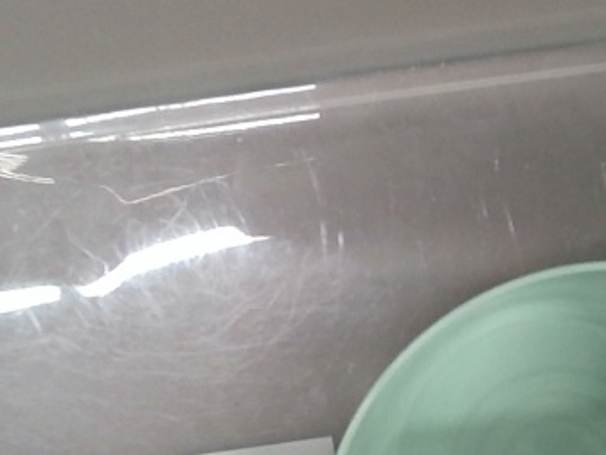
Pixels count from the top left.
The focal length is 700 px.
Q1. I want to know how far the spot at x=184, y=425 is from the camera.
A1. 7.3in.

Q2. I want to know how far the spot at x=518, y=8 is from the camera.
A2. 6.7in.

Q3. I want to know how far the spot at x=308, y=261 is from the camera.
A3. 7.1in.

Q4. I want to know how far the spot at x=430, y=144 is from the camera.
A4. 6.9in.

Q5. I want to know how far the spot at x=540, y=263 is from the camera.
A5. 6.9in.

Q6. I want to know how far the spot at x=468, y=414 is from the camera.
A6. 7.0in.

